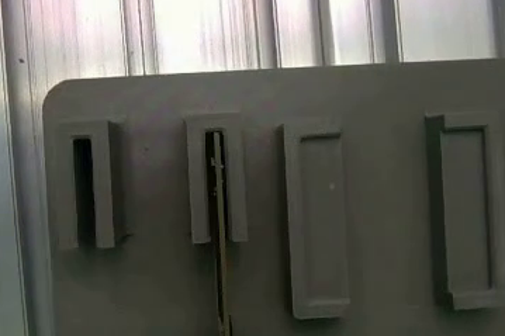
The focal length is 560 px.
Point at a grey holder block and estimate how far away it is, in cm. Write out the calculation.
Pixel: (464, 145)
Endpoints: (462, 113), (473, 308)
Apparent size = √((473 − 462)² + (308 − 113)²) = 195 px
Real size ≈ 5.7 cm
Depth = focal length × real size ÷ apparent size = 560 × 5.7 ÷ 195 = 16.4 cm
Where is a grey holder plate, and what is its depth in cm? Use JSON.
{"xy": [414, 276], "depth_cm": 17.2}
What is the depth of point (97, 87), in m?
0.172
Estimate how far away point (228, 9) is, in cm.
18.1
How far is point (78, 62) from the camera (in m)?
0.181
